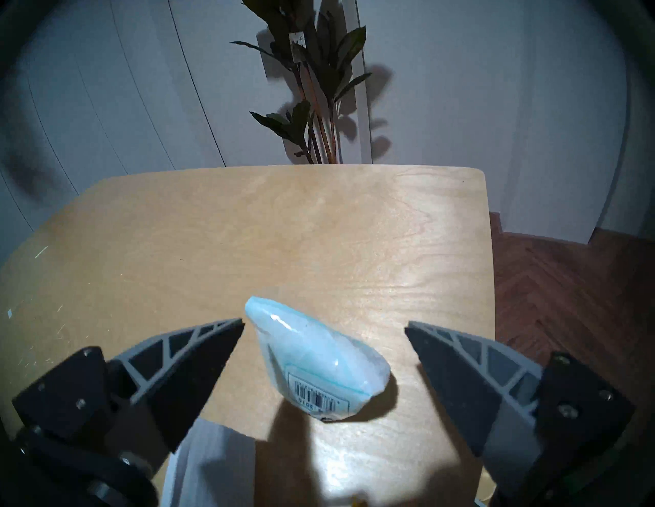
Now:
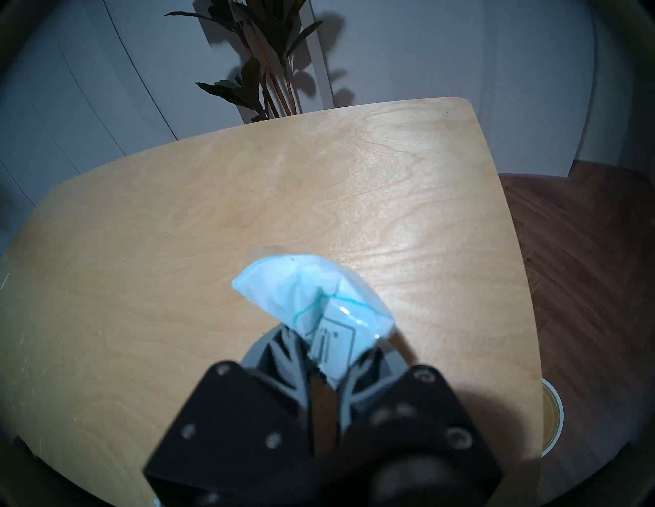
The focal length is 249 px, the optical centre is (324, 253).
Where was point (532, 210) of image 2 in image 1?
[548, 274]
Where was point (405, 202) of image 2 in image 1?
[414, 251]
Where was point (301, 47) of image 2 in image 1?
[349, 95]
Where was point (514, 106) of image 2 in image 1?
[541, 171]
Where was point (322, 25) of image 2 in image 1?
[371, 76]
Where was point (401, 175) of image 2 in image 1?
[414, 230]
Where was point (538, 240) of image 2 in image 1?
[551, 303]
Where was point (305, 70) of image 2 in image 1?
[349, 115]
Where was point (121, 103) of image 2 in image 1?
[176, 114]
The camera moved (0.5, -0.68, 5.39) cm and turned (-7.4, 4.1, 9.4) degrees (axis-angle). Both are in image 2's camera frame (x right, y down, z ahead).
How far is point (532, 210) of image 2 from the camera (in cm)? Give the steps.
Match in image 1: (548, 274)
Lens distortion: too large to triangulate
Depth by eye ≈ 101.8 cm
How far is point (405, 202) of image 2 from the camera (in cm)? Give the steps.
Match in image 1: (414, 251)
Lens distortion: small
Without the rotation = (414, 251) rotated by (7.4, -4.1, -9.4) degrees = (391, 206)
Parallax in x = 391 - 405 = -14 px
Pixels from centre = 391 - 324 = 67 px
Depth = (focal length * move right - pixels from centre * move ahead) / parallax = (249 * 0.5 - 67 * 5.39) / (-14) = (124.5 - 361.13) / (-14) = -236.63 / (-14) = 16.9 cm
